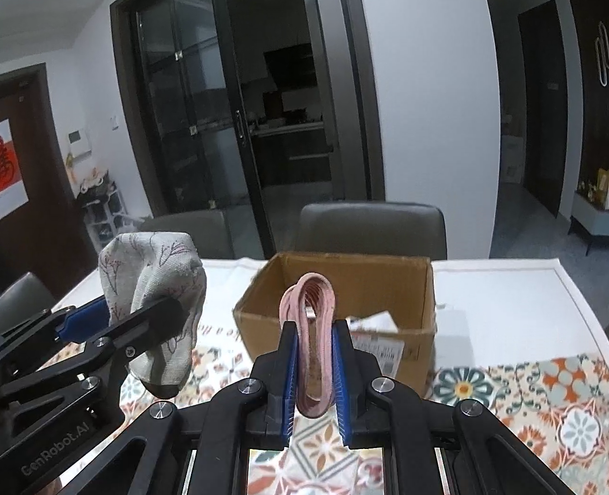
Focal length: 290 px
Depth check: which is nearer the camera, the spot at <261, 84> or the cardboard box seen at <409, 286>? the cardboard box seen at <409, 286>
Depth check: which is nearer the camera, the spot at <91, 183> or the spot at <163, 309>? the spot at <163, 309>
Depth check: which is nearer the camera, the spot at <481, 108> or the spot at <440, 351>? the spot at <440, 351>
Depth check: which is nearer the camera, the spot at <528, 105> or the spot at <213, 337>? the spot at <213, 337>
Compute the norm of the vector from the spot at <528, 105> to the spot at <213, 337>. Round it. 360cm
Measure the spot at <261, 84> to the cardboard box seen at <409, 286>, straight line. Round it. 366cm
